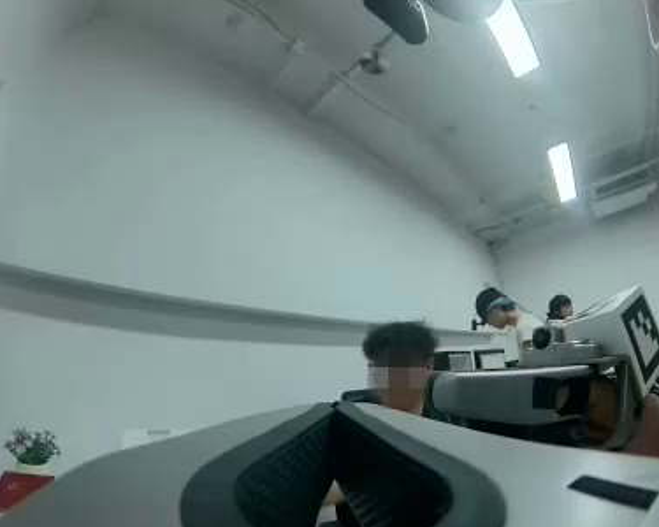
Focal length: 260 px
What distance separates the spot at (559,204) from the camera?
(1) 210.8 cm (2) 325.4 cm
(2)

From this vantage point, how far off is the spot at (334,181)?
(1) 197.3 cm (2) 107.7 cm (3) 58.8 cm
(1)

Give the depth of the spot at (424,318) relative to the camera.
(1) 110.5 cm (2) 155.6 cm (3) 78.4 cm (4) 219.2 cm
(4)

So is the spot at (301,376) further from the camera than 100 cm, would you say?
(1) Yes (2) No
(1)

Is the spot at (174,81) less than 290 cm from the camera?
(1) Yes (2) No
(1)

